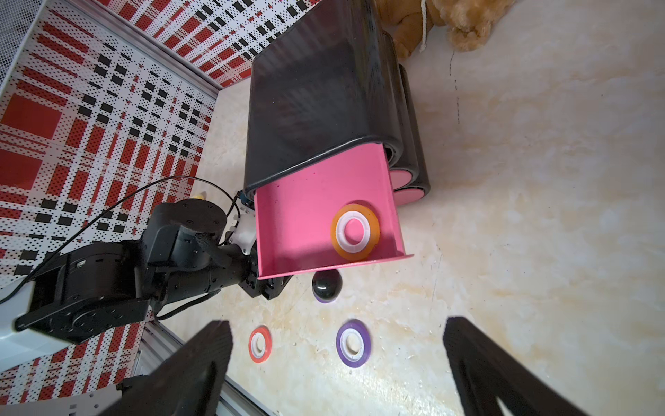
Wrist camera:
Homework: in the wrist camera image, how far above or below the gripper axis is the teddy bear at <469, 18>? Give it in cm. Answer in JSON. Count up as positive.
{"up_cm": 16.0}
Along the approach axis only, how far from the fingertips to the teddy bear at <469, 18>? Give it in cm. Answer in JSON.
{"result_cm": 34.0}
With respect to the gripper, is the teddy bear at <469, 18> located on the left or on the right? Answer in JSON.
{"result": "right"}
